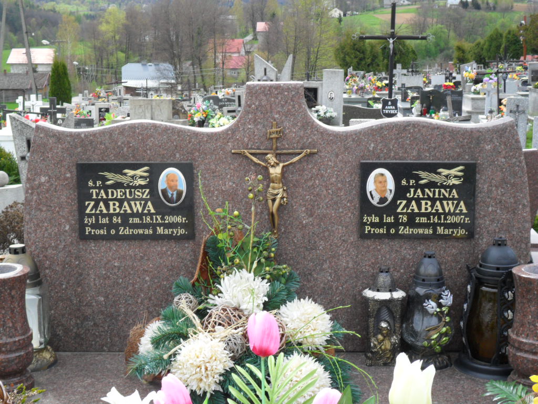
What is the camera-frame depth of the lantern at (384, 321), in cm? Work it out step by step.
Opposite edges: (384, 266), (384, 365)
Actual size across the view ≈ 25.4 cm
Apparent size = 365 − 266 = 99 px
Focal length ≈ 980 px
Depth = focal length × actual size ÷ apparent size = 980 × 25.4 ÷ 99 = 251.4 cm
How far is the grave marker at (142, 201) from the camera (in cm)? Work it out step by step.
Opposite edges: (77, 201), (194, 201)
Actual size across the view ≈ 33.0 cm
Apparent size = 194 − 77 = 117 px
Depth = focal length × actual size ÷ apparent size = 980 × 33.0 ÷ 117 = 276.4 cm
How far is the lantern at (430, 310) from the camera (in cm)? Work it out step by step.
Opposite edges: (432, 251), (424, 366)
Actual size across the view ≈ 29.1 cm
Apparent size = √((432 − 424)² + (366 − 251)²) = 115 px
Depth = focal length × actual size ÷ apparent size = 980 × 29.1 ÷ 115 = 248.0 cm
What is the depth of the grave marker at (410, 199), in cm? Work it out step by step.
Opposite edges: (359, 199), (475, 199)
Actual size across the view ≈ 33.0 cm
Apparent size = 475 − 359 = 116 px
Depth = focal length × actual size ÷ apparent size = 980 × 33.0 ÷ 116 = 278.8 cm
